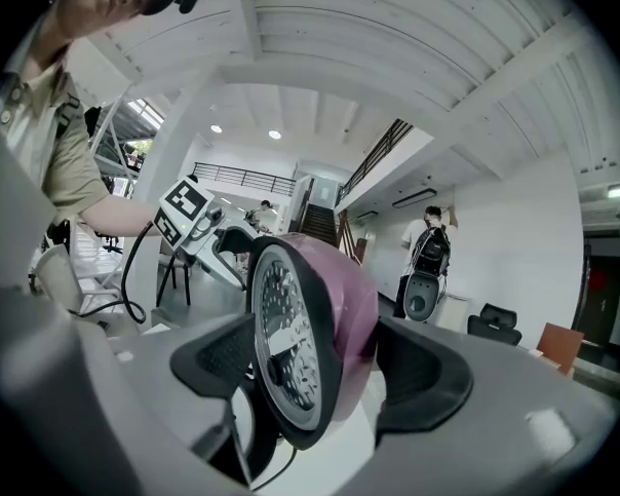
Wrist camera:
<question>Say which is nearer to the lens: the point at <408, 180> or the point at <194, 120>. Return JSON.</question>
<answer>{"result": "point at <194, 120>"}</answer>
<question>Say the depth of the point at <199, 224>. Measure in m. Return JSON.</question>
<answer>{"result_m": 0.21}</answer>
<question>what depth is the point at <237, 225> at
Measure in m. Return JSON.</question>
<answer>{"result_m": 0.28}</answer>
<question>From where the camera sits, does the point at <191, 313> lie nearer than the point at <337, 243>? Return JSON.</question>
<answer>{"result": true}</answer>
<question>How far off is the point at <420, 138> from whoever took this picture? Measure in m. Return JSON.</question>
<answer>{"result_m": 1.35}</answer>
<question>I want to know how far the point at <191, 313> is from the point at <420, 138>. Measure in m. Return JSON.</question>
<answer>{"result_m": 3.20}</answer>
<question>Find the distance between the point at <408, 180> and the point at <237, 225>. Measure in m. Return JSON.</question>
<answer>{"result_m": 3.19}</answer>
